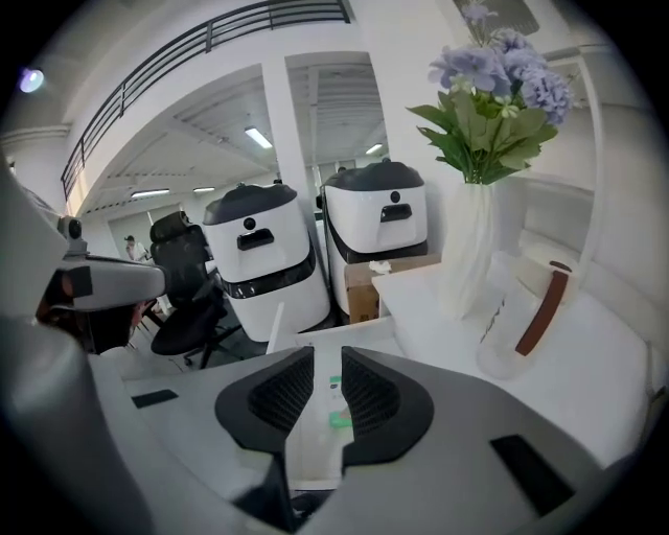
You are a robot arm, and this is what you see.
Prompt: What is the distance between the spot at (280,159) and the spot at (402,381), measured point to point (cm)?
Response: 147.2 cm

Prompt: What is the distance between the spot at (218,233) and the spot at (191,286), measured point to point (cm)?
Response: 57.3 cm

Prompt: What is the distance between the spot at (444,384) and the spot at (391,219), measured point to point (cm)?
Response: 72.8 cm

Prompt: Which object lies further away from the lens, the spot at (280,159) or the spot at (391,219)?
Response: The spot at (280,159)

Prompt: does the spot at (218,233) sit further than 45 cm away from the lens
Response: Yes

